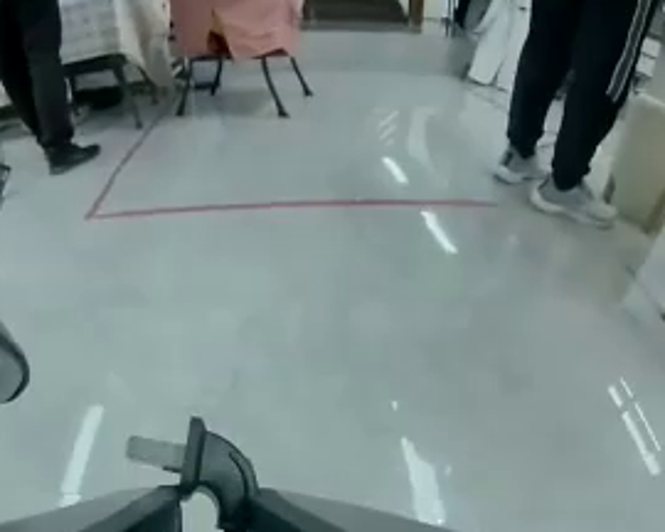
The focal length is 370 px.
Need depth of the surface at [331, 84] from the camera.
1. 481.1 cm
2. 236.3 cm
2. 236.3 cm

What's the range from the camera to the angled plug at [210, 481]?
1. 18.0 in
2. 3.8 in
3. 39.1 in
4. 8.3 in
2. 3.8 in

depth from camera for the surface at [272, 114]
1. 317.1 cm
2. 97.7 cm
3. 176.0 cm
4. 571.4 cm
3. 176.0 cm

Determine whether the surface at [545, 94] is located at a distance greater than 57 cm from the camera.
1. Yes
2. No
1. Yes

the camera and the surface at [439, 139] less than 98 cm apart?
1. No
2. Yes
1. No

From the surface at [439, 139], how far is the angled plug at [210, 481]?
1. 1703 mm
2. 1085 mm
1. 1703 mm

